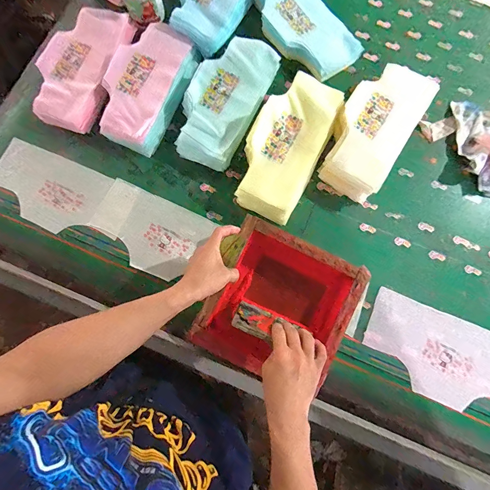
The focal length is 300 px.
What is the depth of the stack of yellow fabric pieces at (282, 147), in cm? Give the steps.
Endpoints: (315, 79), (252, 211)
Actual size: about 30.3 cm
Apparent size = sqrt((315 - 252)^2 + (211 - 79)^2) = 146 px
Distance = focal length * actual size / apparent size = 300 * 30.3 / 146 = 62.3 cm
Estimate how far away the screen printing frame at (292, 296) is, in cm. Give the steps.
Endpoints: (220, 246), (356, 307)
Actual size: about 27.8 cm
Apparent size = sqrt((356 - 220)^2 + (307 - 246)^2) = 149 px
Distance = focal length * actual size / apparent size = 300 * 27.8 / 149 = 56.0 cm
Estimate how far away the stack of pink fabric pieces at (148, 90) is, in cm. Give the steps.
Endpoints: (170, 27), (115, 143)
Actual size: about 28.5 cm
Apparent size = sqrt((170 - 115)^2 + (143 - 27)^2) = 128 px
Distance = focal length * actual size / apparent size = 300 * 28.5 / 128 = 66.8 cm
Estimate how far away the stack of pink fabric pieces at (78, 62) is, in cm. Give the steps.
Endpoints: (102, 8), (50, 124)
Actual size: about 28.5 cm
Apparent size = sqrt((102 - 50)^2 + (124 - 8)^2) = 127 px
Distance = focal length * actual size / apparent size = 300 * 28.5 / 127 = 67.3 cm
